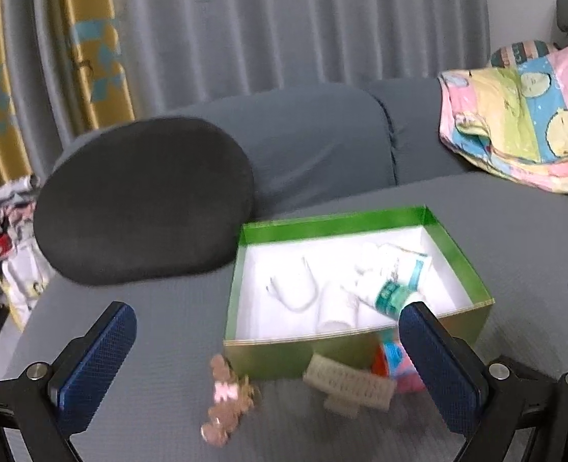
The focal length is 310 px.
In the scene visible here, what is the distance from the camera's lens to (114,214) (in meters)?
0.43

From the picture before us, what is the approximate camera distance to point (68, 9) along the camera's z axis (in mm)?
605

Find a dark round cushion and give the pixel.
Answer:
(144, 201)

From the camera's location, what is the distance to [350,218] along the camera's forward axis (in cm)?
42.2

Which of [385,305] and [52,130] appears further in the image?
[52,130]

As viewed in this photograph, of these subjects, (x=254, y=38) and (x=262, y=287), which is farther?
(x=254, y=38)

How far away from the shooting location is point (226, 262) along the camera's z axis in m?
0.47

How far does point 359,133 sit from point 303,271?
15.39 inches

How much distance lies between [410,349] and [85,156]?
57.4cm

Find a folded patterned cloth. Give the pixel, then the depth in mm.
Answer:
(531,119), 620 mm

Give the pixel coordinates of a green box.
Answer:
(271, 351)

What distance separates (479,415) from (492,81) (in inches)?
38.06

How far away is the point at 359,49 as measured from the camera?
975 mm

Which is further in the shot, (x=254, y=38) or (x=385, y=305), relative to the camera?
(x=254, y=38)

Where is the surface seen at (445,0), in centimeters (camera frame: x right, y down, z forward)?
(69.9, -94.5, 92.5)

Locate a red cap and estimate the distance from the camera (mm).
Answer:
(396,366), 244 mm

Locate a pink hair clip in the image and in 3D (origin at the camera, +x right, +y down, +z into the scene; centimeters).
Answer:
(228, 400), at (-4.9, 15.5, 25.5)

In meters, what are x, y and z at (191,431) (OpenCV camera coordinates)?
(-0.087, 0.197, 0.252)

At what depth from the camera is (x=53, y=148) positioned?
0.80 meters

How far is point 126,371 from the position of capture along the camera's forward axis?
0.31 m

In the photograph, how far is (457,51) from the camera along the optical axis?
105.6 cm

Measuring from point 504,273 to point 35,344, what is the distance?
68.9cm
